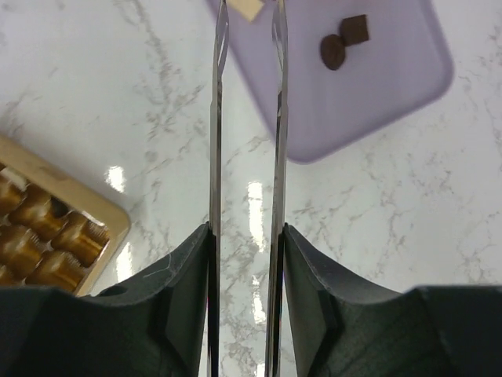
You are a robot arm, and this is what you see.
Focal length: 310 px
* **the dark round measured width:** 2.6 cm
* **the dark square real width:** 3.0 cm
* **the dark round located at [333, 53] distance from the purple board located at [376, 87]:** 6.4 cm
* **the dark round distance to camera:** 32.0 cm
